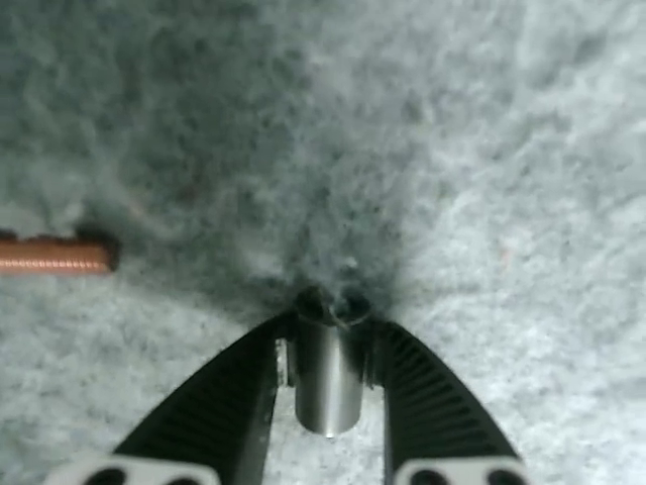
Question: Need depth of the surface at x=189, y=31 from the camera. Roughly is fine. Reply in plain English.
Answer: About 0.09 m.

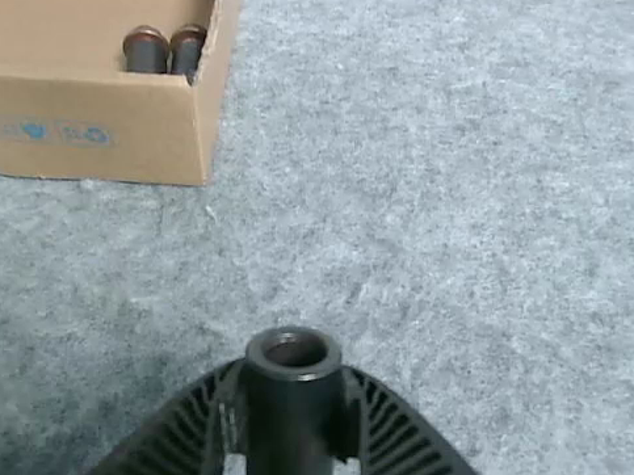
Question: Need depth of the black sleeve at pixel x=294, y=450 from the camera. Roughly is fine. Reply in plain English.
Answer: About 0.12 m.

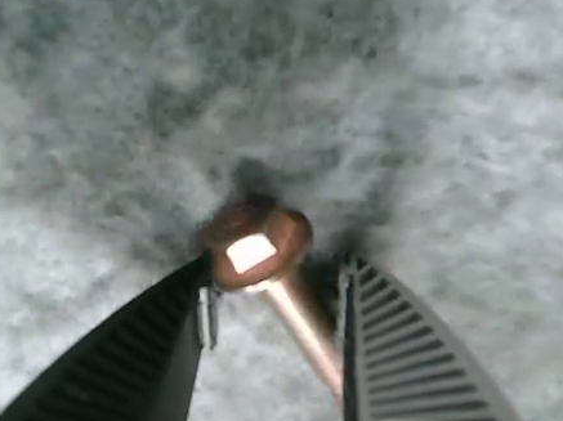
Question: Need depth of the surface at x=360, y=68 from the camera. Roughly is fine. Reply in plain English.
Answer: About 0.10 m.

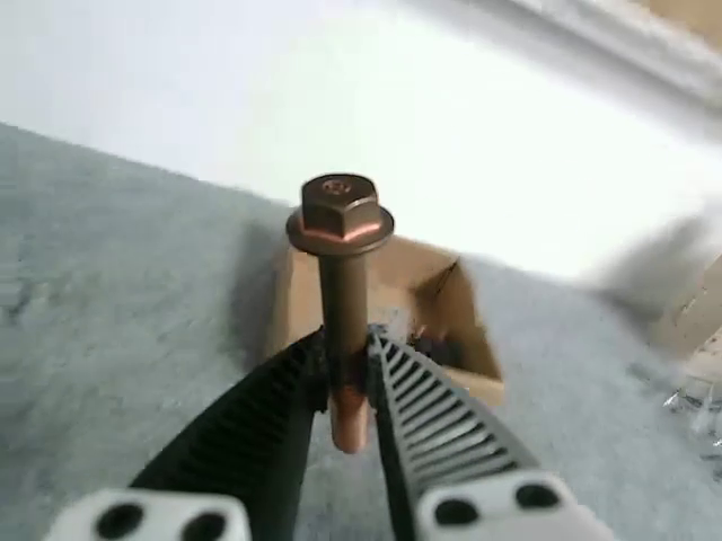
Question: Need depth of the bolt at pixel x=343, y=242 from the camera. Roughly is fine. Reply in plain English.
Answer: About 0.10 m.

